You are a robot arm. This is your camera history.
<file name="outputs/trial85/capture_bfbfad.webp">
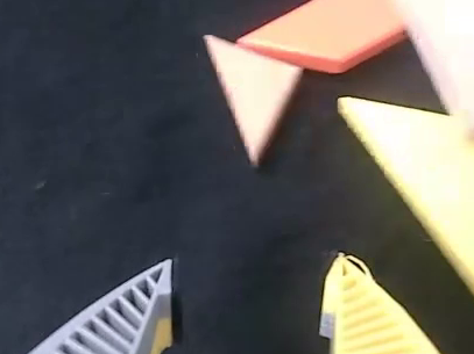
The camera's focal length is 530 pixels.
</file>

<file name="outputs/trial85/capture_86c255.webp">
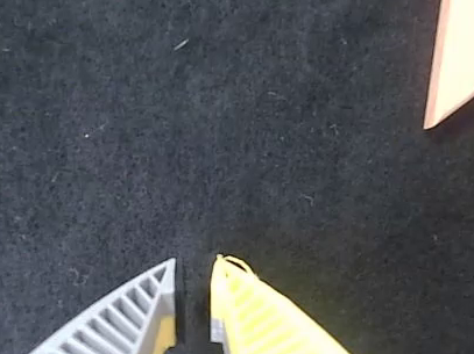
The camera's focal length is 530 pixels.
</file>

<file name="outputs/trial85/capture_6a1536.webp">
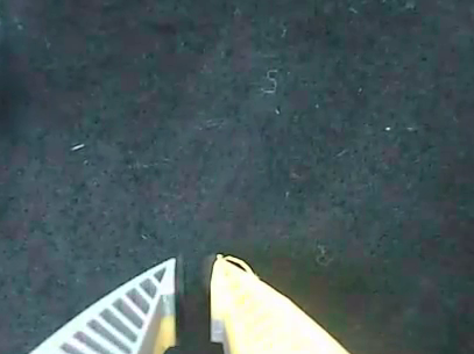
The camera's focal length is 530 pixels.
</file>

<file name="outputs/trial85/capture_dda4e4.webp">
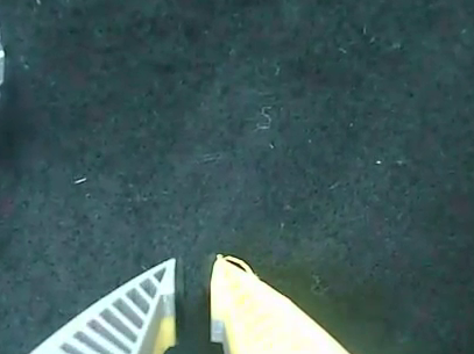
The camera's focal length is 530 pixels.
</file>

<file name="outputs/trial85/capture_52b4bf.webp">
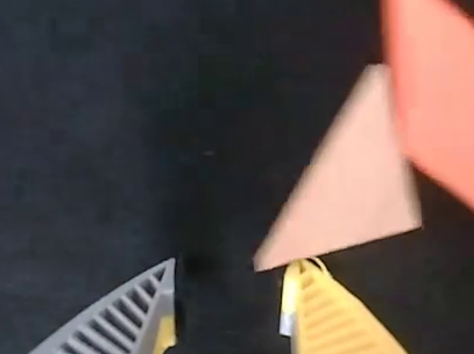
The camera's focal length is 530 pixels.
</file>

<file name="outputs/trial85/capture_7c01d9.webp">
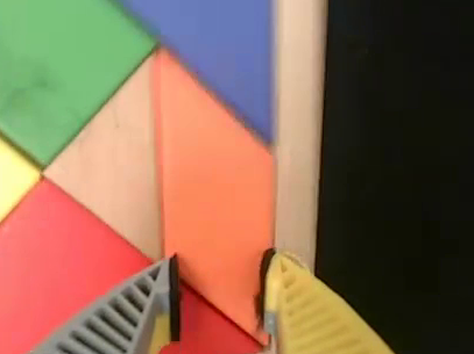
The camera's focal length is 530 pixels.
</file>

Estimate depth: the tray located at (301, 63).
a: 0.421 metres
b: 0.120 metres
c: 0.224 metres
b
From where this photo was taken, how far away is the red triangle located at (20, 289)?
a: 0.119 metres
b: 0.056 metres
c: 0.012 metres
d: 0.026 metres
a
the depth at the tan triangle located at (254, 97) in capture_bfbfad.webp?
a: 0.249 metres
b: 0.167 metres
b
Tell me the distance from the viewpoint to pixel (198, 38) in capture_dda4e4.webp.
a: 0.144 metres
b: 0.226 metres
a
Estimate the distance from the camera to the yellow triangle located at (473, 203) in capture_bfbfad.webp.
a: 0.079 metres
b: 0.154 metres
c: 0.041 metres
b
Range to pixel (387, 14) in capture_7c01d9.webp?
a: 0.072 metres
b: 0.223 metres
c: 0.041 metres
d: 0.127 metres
d
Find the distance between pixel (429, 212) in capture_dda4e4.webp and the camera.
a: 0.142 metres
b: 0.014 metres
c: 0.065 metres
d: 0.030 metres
a
